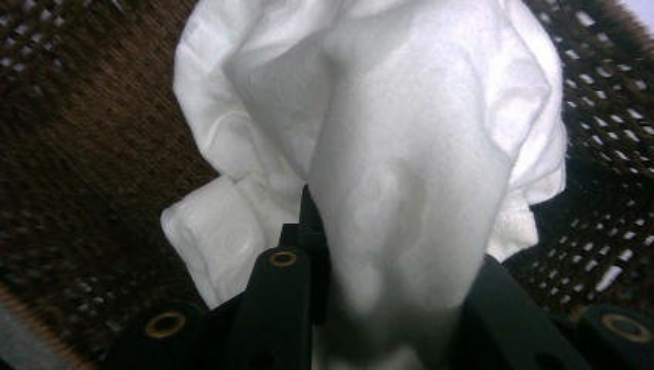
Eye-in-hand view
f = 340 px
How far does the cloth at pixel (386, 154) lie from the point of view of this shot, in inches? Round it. 3
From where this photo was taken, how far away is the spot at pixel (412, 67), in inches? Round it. 3
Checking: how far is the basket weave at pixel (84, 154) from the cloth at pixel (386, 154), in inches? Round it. 10
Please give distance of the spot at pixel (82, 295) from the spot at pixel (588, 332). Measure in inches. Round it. 8
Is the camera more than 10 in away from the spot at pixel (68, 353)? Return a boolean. false
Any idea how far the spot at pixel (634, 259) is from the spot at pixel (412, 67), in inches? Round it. 8
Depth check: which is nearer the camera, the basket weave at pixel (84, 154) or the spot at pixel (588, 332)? spot at pixel (588, 332)
